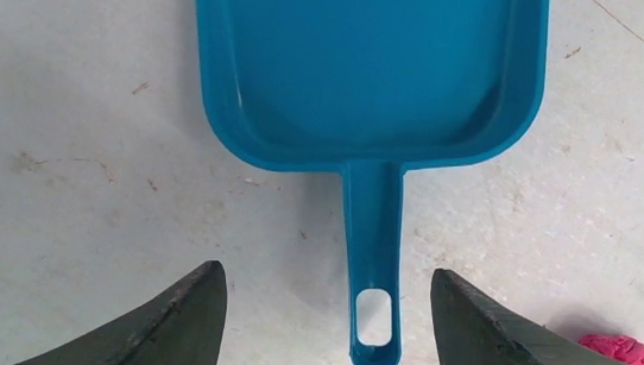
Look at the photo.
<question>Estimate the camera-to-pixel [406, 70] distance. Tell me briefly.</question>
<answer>Along the camera's viewing axis, pixel [406, 70] is 19.6 cm out.</answer>
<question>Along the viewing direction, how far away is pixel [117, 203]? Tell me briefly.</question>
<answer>Measured from the camera, pixel [117, 203] is 20.5 cm away.</answer>
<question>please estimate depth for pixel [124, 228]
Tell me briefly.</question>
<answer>Measured from the camera, pixel [124, 228] is 20.5 cm away.</answer>
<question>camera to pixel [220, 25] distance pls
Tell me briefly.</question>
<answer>Along the camera's viewing axis, pixel [220, 25] is 19.5 cm out.</answer>
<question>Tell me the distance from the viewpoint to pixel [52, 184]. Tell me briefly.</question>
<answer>The estimated depth of pixel [52, 184] from the camera is 20.6 cm.</answer>
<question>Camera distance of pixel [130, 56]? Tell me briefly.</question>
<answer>From where the picture was taken, pixel [130, 56] is about 20.0 cm away.</answer>
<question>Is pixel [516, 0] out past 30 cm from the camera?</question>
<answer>no</answer>
